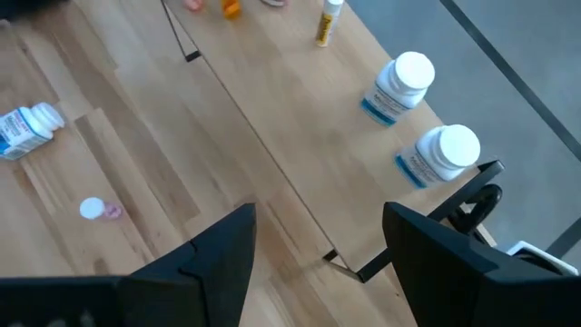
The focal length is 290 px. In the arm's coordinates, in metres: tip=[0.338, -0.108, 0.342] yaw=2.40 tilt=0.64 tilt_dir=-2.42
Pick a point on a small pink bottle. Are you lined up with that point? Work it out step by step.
Small pink bottle: pixel (97, 209)
Spot straight below the gripper: (284, 238)
Error right in the picture ≈ -0.242 m
Error up in the picture ≈ 0.032 m
Picture right, in the arm's axes = (cos(yaw), sin(yaw)) = (cos(2.40), sin(2.40)) = (-0.737, 0.675)
Picture up, in the arm's axes = (-sin(yaw), cos(yaw)) = (-0.675, -0.737)
Move = error right × picture right + error up × picture up = -0.242 × (-0.737, 0.675) + 0.032 × (-0.675, -0.737) = (0.157, -0.187) m
Goal = tip + move = (0.338, -0.108) + (0.157, -0.187) = (0.495, -0.295) m
Length of the move = √(0.157² + (-0.187)²) = 0.244 m
Lined up (within 0.02 m)? 0.244 ≥ 0.02, so no
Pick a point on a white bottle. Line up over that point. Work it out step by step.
White bottle: pixel (396, 94)
Spot straight below the gripper: (284, 238)
Error right in the picture ≈ 0.096 m
Error up in the picture ≈ 0.130 m
Picture right, in the arm's axes = (cos(yaw), sin(yaw)) = (cos(2.40), sin(2.40)) = (-0.737, 0.675)
Picture up, in the arm's axes = (-sin(yaw), cos(yaw)) = (-0.675, -0.737)
Move = error right × picture right + error up × picture up = 0.096 × (-0.737, 0.675) + 0.130 × (-0.675, -0.737) = (-0.159, -0.031) m
Goal = tip + move = (0.338, -0.108) + (-0.159, -0.031) = (0.179, -0.139) m
Length of the move = √((-0.159)² + (-0.031)²) = 0.162 m
Lined up to begin with (within 0.02 m)? 0.162 ≥ 0.02, so no
